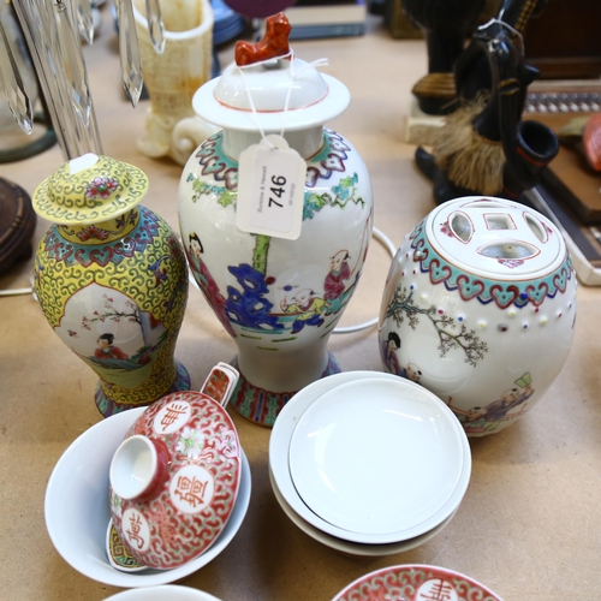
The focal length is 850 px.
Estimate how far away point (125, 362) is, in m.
0.531
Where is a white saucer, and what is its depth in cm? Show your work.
Location: (284, 447)
Endpoints: (274, 426), (454, 510)
Apparent size = √((454 - 274)² + (510 - 426)²) = 199 px
Physical size ≈ 11.7 cm
Distance from the camera = focal length · physical size / apparent size = 850 · 11.7 / 199 = 50.0 cm
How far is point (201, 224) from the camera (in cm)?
48.0
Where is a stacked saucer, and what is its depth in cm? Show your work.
Location: (368, 463)
Endpoints: (269, 441), (466, 485)
Apparent size = √((466 - 269)² + (485 - 441)²) = 202 px
Physical size ≈ 11.8 cm
Distance from the camera = focal length · physical size / apparent size = 850 · 11.8 / 202 = 49.7 cm
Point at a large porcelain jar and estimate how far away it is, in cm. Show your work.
Location: (277, 268)
Endpoints: (273, 59), (273, 420)
Apparent size = 420 - 59 = 361 px
Physical size ≈ 20.5 cm
Distance from the camera = focal length · physical size / apparent size = 850 · 20.5 / 361 = 48.3 cm
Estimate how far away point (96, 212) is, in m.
0.481
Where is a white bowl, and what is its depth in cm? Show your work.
Location: (93, 509)
Endpoints: (49, 480), (218, 554)
Apparent size = √((218 - 49)² + (554 - 480)²) = 184 px
Physical size ≈ 10.5 cm
Distance from the camera = focal length · physical size / apparent size = 850 · 10.5 / 184 = 48.5 cm
